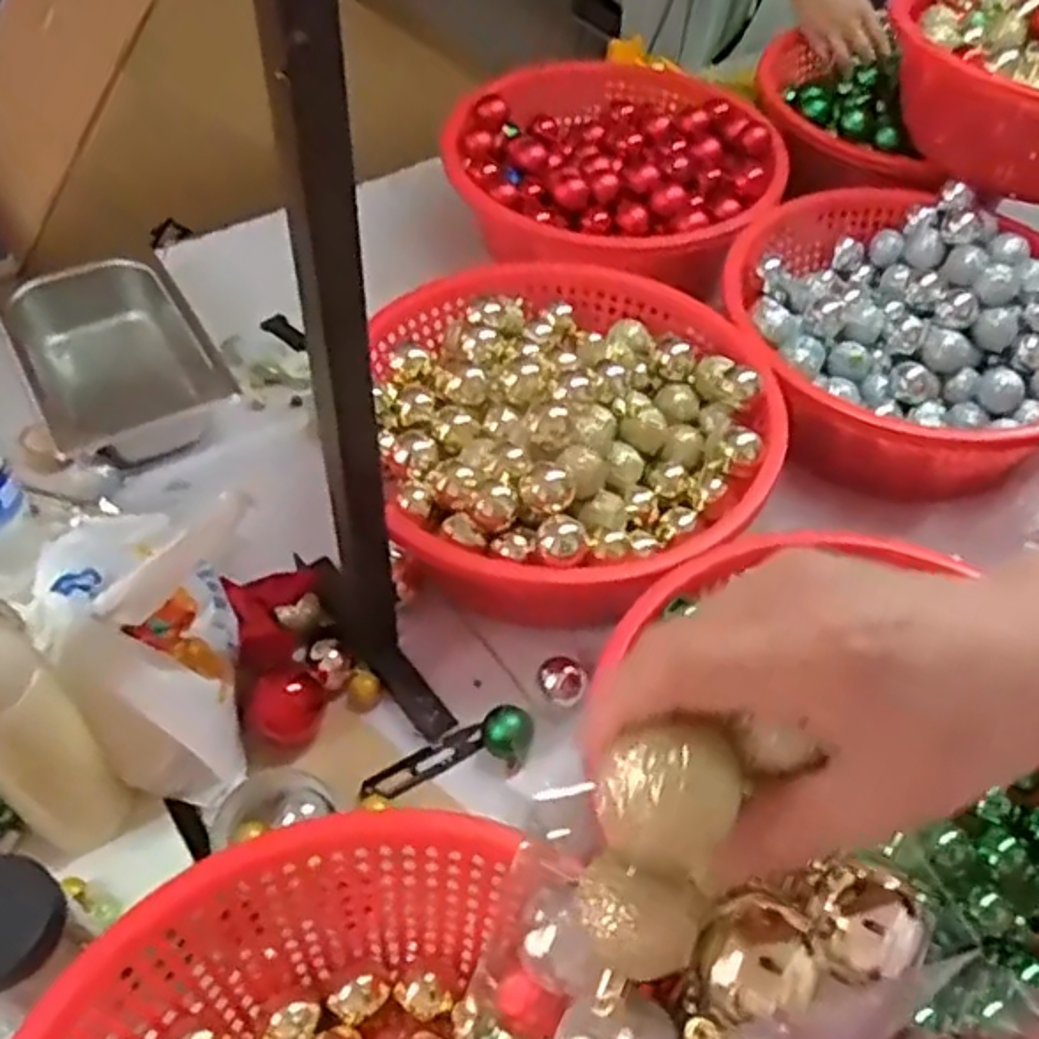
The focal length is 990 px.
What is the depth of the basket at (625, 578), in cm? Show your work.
Opposite edges: (376, 369), (771, 369)
True span ≈ 33.5 cm
Span in the image = 771 − 376 = 395 px
Depth = focal length × true span ÷ span in the image = 990 × 33.5 ÷ 395 = 84.0 cm
